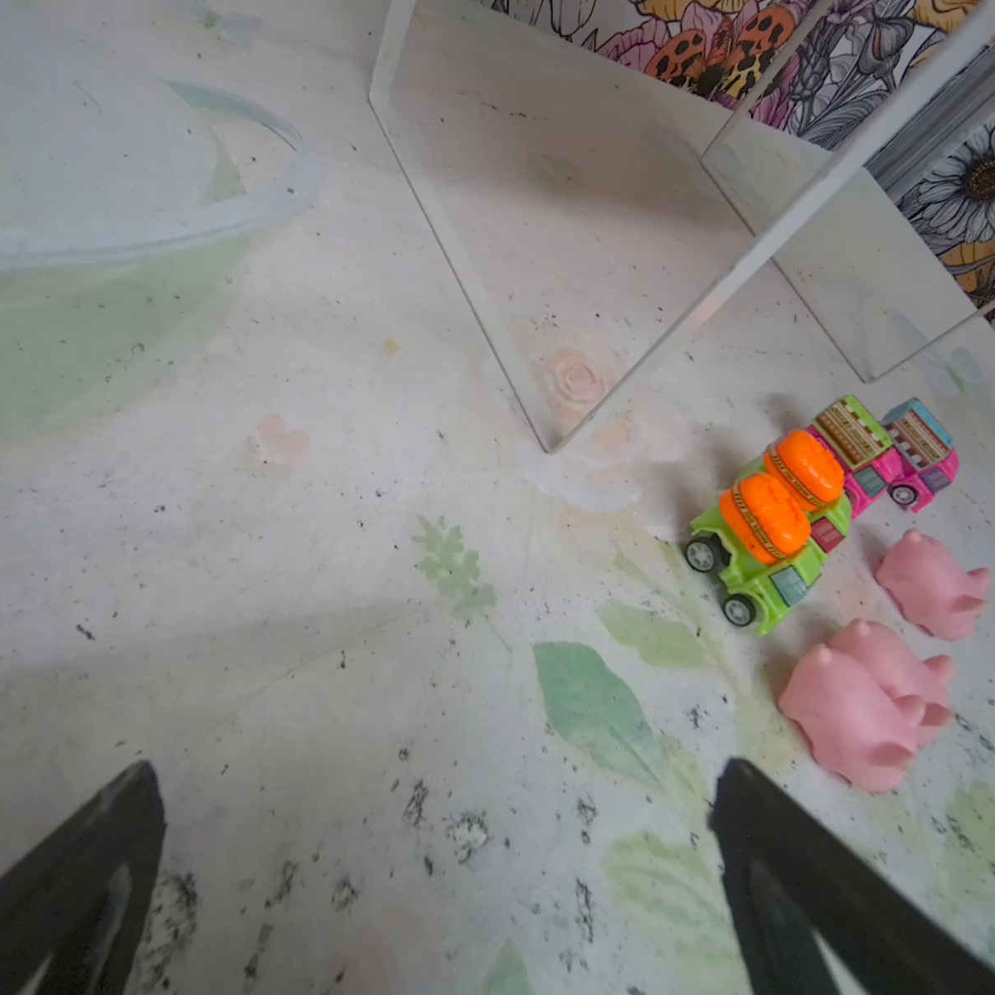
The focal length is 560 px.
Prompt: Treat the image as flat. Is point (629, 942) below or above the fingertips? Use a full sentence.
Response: Point (629, 942) appears below the fingertips in the image.

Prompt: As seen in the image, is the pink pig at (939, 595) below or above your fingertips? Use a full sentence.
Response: The pink pig at (939, 595) appears above the fingertips in the image.

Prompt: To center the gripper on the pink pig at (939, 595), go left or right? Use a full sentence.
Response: To bring the tool in line with the pink pig at (939, 595), nudge it right.

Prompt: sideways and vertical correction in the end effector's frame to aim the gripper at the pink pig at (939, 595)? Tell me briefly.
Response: Go 22.5 cm right and 6.8 cm down.

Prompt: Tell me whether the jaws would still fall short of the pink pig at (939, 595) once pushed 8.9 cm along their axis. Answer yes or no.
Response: yes

